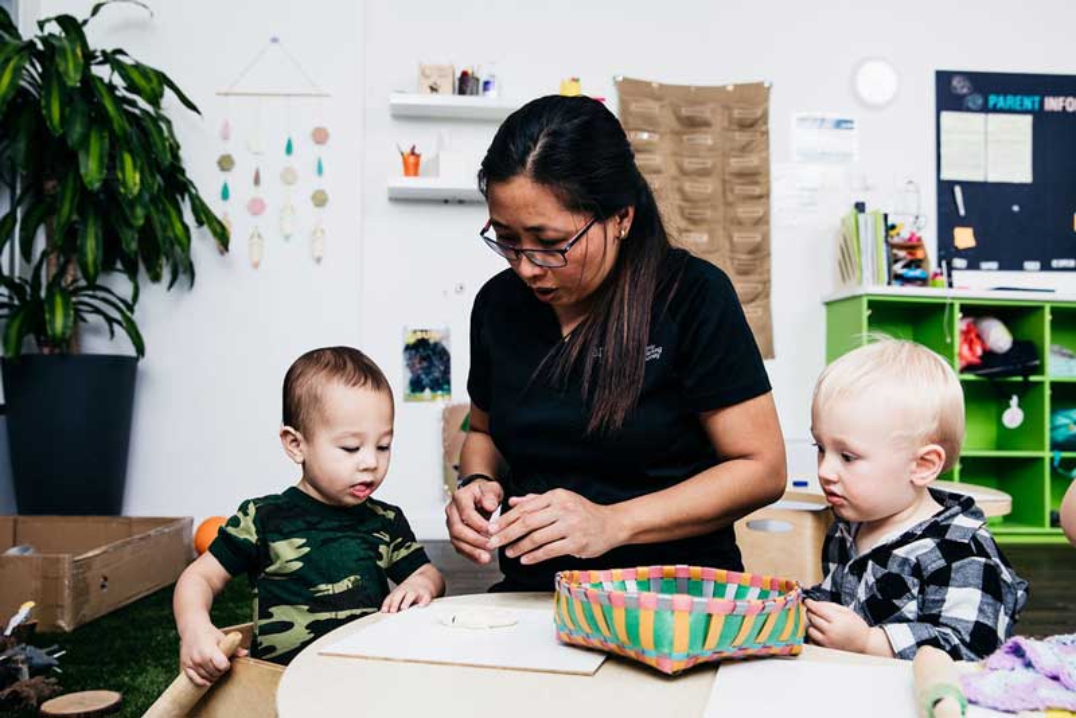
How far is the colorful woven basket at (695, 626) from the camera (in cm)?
73.4
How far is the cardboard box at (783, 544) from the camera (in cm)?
182.1
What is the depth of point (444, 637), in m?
0.813
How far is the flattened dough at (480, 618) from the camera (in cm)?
89.3
